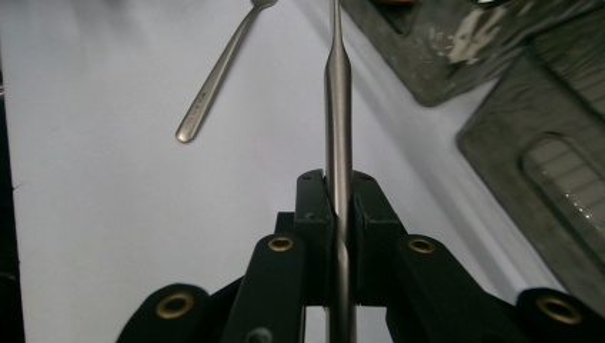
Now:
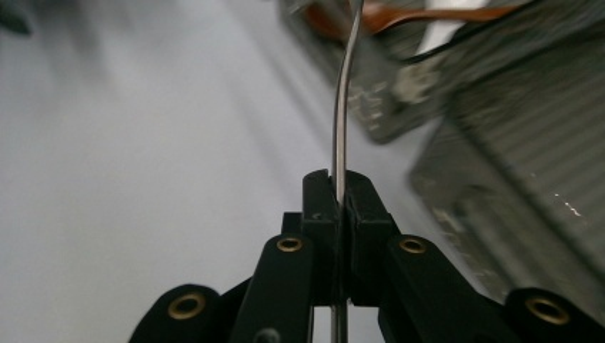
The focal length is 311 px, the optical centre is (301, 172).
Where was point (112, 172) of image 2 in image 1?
[149, 127]
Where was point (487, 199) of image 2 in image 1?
[564, 146]
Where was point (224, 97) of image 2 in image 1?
[264, 58]
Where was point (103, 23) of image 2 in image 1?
out of view
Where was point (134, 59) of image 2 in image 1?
[170, 18]
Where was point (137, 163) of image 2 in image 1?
[175, 119]
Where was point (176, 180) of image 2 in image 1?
[216, 137]
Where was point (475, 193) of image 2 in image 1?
[549, 142]
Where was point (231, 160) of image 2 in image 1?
[273, 119]
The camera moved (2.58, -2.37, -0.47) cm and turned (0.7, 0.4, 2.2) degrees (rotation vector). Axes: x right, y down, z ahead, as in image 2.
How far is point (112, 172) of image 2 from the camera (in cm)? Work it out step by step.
In image 1: (149, 127)
Lens distortion: small
With the camera's turn undone = (149, 127) rotated by (-0.7, -0.4, -2.2) degrees = (145, 137)
Shift in y = 137 − 172 = -35 px
Pixels from centre = 137 − 172 = -35 px
Depth = (focal length × move down − pixels from centre × move ahead) / shift = (311 × (-2.37) − (-35) × (-0.47)) / (-35) = (-737.07 − 16.45) / (-35) = -753.52 / (-35) = 21.5 cm
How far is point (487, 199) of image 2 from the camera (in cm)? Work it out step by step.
In image 1: (564, 146)
Lens distortion: small
With the camera's turn undone = (564, 146) rotated by (-0.7, -0.4, -2.2) degrees = (559, 140)
Shift in x = 559 − 487 = 72 px
Pixels from centre = 559 − 301 = 258 px
Depth = (focal length × move right − pixels from centre × move ahead) / shift = (311 × 2.58 − 258 × (-0.47)) / 72 = (802.38 − (-121.26)) / 72 = 923.64 / 72 = 12.8 cm
